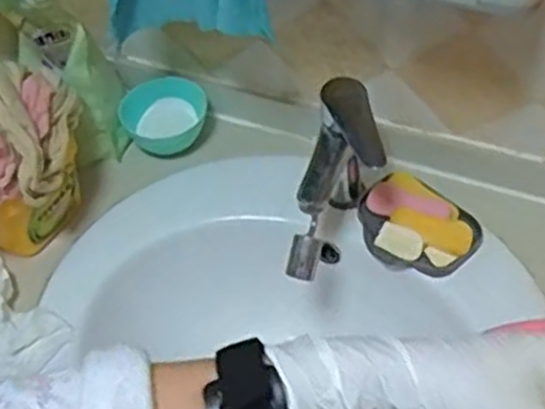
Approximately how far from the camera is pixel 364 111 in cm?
71.3

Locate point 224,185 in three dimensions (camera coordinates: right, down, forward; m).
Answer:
(-0.053, -0.022, 0.845)

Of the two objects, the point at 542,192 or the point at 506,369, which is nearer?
the point at 506,369

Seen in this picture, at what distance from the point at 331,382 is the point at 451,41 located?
0.476m

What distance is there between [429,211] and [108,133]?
37.0 centimetres

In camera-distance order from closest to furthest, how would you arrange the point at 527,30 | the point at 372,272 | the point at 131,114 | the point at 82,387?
the point at 82,387, the point at 527,30, the point at 372,272, the point at 131,114

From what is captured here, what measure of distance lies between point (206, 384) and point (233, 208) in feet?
1.549

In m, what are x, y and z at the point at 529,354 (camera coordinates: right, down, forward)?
(0.121, 0.069, 0.373)

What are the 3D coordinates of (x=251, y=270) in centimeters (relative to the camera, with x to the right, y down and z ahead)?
(-2.2, 6.7, 81.8)

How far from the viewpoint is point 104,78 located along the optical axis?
81.5 cm

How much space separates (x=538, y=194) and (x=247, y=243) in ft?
1.036

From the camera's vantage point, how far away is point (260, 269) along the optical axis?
817 millimetres

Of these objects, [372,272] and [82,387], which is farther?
[372,272]

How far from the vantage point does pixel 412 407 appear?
35.8 cm

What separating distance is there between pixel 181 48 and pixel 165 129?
0.131 m

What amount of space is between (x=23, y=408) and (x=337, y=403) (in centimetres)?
14.1

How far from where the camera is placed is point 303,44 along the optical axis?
809mm

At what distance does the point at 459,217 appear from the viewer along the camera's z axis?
0.781 m

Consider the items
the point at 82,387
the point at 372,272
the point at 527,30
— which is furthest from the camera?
the point at 372,272

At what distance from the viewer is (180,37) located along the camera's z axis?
0.931 meters

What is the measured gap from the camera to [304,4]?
76.1 centimetres

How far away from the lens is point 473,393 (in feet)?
1.183
